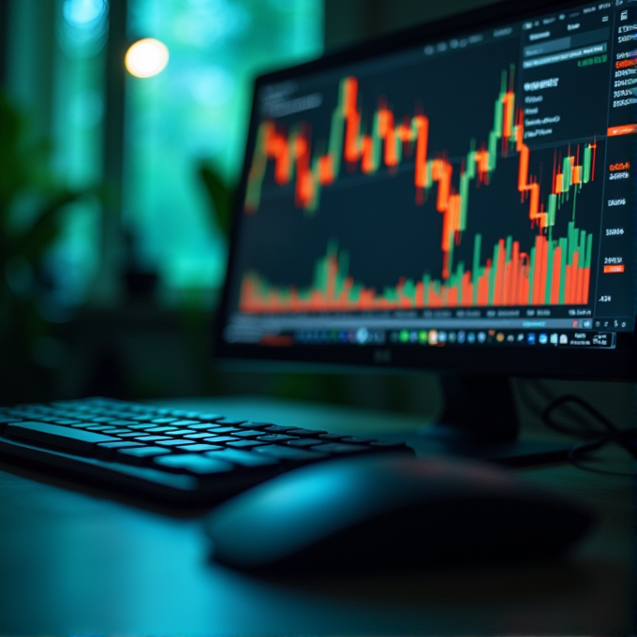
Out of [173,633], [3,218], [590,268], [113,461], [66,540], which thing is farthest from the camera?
[3,218]

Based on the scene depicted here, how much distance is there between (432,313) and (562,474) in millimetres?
230

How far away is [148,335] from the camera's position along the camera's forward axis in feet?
7.43

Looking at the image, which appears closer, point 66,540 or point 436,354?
point 66,540

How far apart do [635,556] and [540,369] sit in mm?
325

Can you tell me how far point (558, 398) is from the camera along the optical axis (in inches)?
34.7

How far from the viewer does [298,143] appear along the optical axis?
1017mm

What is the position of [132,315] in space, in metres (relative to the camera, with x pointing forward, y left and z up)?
(2.24, 0.55, 0.01)

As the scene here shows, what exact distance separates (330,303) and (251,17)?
72.9 inches

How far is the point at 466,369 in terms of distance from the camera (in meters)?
0.77

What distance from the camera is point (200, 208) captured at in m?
2.47

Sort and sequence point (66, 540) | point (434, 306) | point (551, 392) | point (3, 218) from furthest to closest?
point (3, 218) > point (551, 392) > point (434, 306) > point (66, 540)

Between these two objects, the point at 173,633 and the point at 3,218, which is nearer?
the point at 173,633

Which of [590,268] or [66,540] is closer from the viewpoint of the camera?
[66,540]

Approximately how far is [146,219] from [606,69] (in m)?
2.12

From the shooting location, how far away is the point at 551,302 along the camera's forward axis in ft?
2.35

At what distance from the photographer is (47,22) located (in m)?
2.82

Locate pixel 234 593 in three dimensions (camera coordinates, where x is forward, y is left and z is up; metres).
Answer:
(0.33, 0.04, -0.12)

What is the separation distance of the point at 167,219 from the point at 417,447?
2005 mm

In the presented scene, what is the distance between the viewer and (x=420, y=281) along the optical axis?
0.84m

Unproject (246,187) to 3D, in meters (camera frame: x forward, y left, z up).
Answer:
(1.09, 0.10, 0.19)

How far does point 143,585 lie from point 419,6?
54.1 inches

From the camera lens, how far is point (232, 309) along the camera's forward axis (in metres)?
1.06
